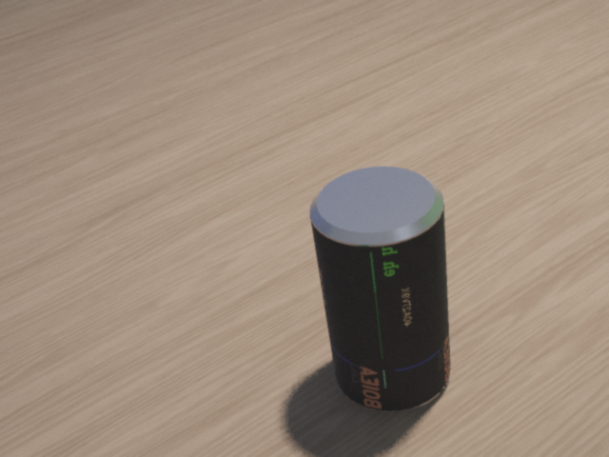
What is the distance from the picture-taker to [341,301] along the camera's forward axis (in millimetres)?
399

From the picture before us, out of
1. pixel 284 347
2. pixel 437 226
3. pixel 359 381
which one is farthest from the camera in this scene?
pixel 284 347

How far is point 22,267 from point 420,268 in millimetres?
344

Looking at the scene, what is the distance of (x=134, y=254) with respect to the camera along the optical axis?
593mm

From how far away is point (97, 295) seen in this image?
1.833 ft

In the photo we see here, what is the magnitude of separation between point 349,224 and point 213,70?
512 mm

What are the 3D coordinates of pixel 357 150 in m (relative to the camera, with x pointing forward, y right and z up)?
(0.672, 0.044, 0.065)

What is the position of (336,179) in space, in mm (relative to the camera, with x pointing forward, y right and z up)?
(410, 16, 25)

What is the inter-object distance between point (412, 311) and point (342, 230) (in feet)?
0.187

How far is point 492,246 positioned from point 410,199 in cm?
17.7

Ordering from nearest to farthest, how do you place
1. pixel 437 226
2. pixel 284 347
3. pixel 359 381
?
pixel 437 226
pixel 359 381
pixel 284 347

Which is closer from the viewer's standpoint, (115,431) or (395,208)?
(395,208)

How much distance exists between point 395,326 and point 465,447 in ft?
0.252

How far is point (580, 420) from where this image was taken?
417 millimetres

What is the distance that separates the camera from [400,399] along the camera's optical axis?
427 mm

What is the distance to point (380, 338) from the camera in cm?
40.2

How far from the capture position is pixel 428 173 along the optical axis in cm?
62.9

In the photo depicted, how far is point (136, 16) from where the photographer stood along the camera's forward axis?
40.07 inches

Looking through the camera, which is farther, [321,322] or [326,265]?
[321,322]

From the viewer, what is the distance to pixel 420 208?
14.93 inches

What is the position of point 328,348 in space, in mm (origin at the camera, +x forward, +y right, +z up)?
(485, 15, -73)

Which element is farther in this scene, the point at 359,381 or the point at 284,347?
the point at 284,347

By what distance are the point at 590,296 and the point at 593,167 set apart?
150 mm
